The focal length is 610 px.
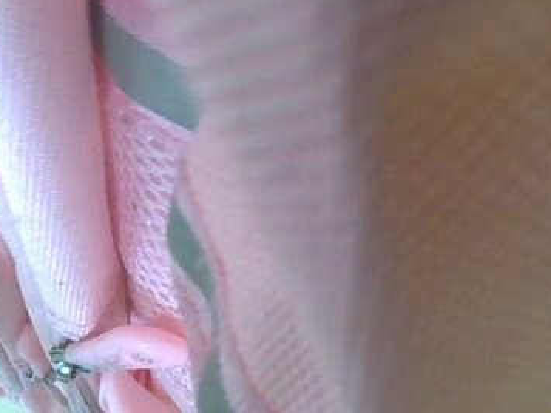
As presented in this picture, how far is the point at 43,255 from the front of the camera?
0.341 feet

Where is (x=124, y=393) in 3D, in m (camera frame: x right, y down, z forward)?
(-0.036, 0.044, 0.147)

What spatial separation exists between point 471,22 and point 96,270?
0.271 ft

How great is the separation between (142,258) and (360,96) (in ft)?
0.213

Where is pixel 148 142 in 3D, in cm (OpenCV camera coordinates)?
(-1.7, -0.9, 8.3)

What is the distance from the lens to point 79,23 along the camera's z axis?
73 millimetres

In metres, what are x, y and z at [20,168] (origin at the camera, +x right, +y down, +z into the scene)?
(-0.035, -0.005, 0.088)

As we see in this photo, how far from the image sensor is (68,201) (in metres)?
0.095

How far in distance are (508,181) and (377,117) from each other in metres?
0.012

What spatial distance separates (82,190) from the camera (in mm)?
94

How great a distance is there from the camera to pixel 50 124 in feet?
0.269

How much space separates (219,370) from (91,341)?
2.98 inches

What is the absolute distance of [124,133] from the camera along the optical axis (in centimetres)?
8.5

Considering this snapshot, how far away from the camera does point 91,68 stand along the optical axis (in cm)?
7.9

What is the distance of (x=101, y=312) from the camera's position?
0.397 ft

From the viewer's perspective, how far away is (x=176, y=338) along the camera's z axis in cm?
11.9

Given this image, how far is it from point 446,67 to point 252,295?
0.086 ft

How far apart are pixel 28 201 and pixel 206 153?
4.8 centimetres
